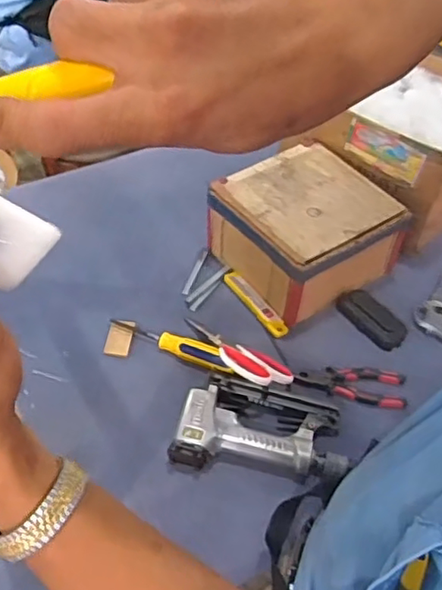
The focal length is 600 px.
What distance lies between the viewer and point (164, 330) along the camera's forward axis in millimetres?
867

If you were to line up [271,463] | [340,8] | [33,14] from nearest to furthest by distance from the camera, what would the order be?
[340,8] < [271,463] < [33,14]

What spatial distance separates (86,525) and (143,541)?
0.036m

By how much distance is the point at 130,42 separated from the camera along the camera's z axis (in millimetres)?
216

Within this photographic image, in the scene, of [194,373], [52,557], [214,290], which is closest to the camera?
[52,557]

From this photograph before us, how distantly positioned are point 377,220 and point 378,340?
0.175m

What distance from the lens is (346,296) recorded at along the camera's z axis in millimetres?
906

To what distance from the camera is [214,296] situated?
3.023 feet

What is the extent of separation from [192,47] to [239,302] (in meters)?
0.718

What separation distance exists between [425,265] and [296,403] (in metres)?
0.353

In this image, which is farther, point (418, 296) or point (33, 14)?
point (33, 14)

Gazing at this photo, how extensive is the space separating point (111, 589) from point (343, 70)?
26.9cm

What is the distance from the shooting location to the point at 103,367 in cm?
82.3

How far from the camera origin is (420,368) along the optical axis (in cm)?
85.5

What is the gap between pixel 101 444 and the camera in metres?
0.755

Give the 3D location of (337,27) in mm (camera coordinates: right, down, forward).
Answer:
(42, -96, 220)

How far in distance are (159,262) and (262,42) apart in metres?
0.757

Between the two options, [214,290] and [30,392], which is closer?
[30,392]

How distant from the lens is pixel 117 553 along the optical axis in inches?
12.34

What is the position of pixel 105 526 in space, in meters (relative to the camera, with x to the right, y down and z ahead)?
(-0.063, 0.126, 0.318)

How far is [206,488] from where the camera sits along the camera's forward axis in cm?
71.6

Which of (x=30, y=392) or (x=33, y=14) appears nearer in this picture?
(x=30, y=392)

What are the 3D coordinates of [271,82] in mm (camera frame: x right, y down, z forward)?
(18, -77, 220)
